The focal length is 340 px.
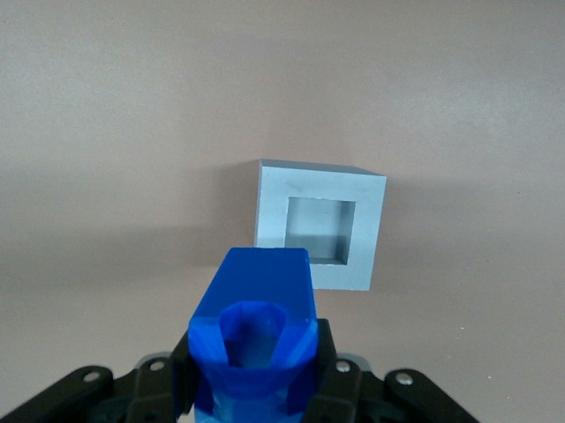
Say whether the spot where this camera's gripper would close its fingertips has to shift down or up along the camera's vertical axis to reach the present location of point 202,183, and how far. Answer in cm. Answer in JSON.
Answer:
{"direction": "up", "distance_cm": 7.9}

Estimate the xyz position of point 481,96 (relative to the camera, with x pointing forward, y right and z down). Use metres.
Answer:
(0.318, 0.184, -0.109)

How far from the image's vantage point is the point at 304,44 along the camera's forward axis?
29.1cm

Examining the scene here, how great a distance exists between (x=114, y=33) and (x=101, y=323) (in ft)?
0.86

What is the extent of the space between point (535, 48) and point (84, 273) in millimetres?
470

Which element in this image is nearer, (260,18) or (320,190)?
(320,190)

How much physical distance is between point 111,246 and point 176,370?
24.0 cm

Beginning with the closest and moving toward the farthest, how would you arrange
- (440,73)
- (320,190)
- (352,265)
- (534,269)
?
(320,190)
(352,265)
(440,73)
(534,269)

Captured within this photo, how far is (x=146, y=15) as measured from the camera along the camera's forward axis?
0.27 meters

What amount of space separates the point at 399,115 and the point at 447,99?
1.89 inches

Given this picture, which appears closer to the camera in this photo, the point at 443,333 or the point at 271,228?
the point at 271,228

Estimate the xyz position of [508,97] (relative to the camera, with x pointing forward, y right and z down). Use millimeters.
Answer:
(321, 211, -110)

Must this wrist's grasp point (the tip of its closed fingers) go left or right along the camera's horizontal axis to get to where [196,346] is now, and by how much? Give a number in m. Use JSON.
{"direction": "left", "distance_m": 0.020}

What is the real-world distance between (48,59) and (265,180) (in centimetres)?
21.0

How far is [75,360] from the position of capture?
1.094 ft

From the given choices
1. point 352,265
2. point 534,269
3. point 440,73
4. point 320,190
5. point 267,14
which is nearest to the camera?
point 320,190

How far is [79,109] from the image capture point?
0.930 feet

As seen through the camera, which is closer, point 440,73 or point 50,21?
point 50,21

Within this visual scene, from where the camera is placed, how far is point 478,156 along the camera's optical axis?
0.33 meters

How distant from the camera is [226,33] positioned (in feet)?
0.93

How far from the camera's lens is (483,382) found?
394 mm

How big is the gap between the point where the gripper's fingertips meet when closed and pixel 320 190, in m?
0.12

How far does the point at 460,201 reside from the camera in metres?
0.34

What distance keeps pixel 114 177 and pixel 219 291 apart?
214mm

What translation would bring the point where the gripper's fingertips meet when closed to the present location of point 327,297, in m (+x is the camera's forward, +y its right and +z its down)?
(0.192, 0.051, 0.034)

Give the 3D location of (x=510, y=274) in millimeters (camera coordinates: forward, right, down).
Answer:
(365, 243, 68)

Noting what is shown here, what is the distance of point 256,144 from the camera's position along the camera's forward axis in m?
0.30
